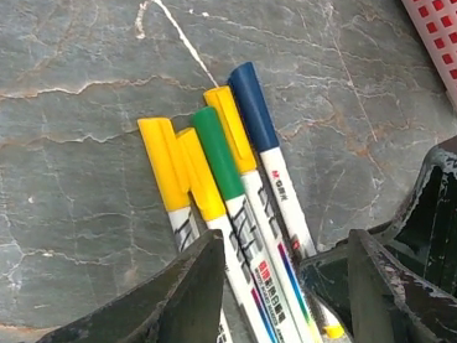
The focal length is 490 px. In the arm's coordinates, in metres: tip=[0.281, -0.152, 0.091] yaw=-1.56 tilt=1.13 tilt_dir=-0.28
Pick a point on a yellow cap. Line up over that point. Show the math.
Yellow cap: pixel (219, 99)
Where the gripper would land: (191, 247)
Error right in the picture ≈ 0.007 m
Error up in the picture ≈ 0.066 m
Picture right, in the arm's axes = (cos(yaw), sin(yaw)) = (cos(-1.56), sin(-1.56)) = (0.011, -1.000)
Picture up, in the arm's axes = (-sin(yaw), cos(yaw)) = (1.000, 0.011)
Move = error right * picture right + error up * picture up = 0.007 * (0.011, -1.000) + 0.066 * (1.000, 0.011) = (0.066, -0.006) m
New position = tip + move = (0.281, -0.152) + (0.066, -0.006) = (0.347, -0.158) m
Length of the move = sqrt(0.066^2 + (-0.006)^2) = 0.066 m
Lined up to begin with (within 0.02 m)? 0.066 >= 0.02, so no
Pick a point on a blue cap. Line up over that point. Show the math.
Blue cap: pixel (244, 86)
Where the gripper would land: (191, 247)
Error right in the picture ≈ 0.019 m
Error up in the picture ≈ 0.075 m
Picture right, in the arm's axes = (cos(yaw), sin(yaw)) = (cos(-1.56), sin(-1.56)) = (0.011, -1.000)
Picture up, in the arm's axes = (-sin(yaw), cos(yaw)) = (1.000, 0.011)
Move = error right * picture right + error up * picture up = 0.019 * (0.011, -1.000) + 0.075 * (1.000, 0.011) = (0.075, -0.018) m
New position = tip + move = (0.281, -0.152) + (0.075, -0.018) = (0.356, -0.170) m
Length of the move = sqrt(0.075^2 + (-0.018)^2) = 0.077 m
Lined up to begin with (within 0.02 m)? 0.077 >= 0.02, so no
